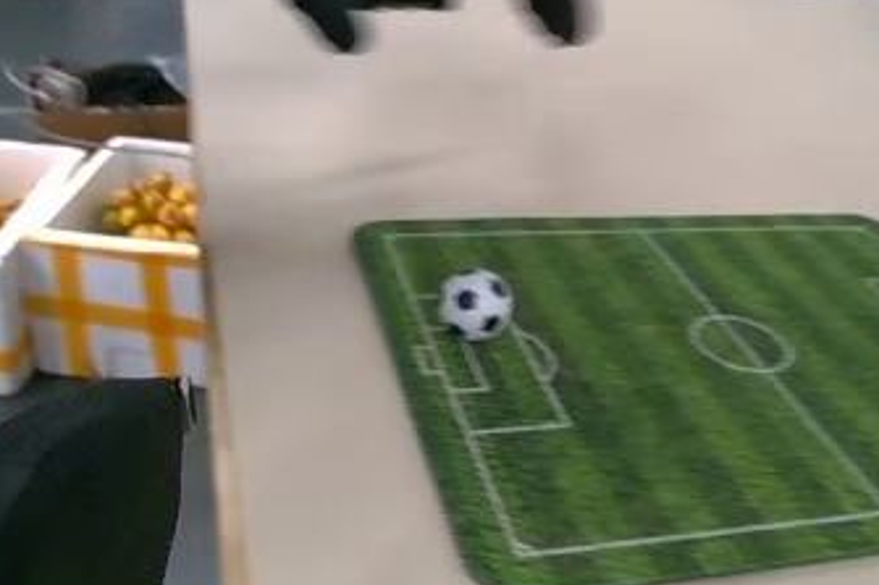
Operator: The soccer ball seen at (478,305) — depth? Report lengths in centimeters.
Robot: 32.0 centimeters
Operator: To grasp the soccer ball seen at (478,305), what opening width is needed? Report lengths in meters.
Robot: 0.022 meters
